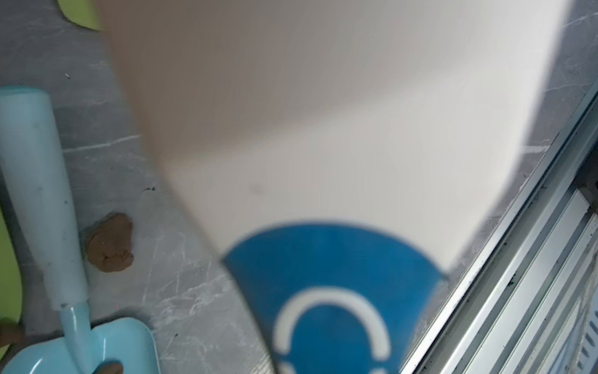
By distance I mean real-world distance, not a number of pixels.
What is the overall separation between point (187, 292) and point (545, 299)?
0.287 meters

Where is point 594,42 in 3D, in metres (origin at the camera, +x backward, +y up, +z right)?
(-0.306, 0.127, 0.278)

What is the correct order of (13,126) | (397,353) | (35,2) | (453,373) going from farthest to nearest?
(453,373), (35,2), (13,126), (397,353)

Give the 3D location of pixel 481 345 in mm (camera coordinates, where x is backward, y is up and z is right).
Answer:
(-276, -119, 147)

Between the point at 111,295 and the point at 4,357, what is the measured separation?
53 mm

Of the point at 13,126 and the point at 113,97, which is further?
the point at 113,97

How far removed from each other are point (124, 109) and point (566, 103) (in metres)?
0.349

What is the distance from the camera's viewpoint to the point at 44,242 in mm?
192

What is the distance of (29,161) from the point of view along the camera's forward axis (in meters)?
0.185

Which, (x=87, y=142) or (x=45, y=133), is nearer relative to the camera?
(x=45, y=133)

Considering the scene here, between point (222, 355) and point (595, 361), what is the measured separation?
0.323m

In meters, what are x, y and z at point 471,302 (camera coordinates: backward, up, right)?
(-0.277, -0.087, 0.139)

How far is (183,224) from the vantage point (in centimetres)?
22.6

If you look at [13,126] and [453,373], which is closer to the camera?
[13,126]

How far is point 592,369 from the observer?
297 mm

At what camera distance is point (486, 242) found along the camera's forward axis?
27.8 centimetres

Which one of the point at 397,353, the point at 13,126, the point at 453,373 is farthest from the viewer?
the point at 453,373

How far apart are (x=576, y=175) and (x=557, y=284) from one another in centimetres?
9.3

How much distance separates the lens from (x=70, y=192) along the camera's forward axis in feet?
0.666

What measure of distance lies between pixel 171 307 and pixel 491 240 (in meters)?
0.239

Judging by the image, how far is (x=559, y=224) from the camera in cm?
29.5

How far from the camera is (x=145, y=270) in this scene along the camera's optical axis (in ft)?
0.727

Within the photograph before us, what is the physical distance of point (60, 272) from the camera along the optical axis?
19.6cm
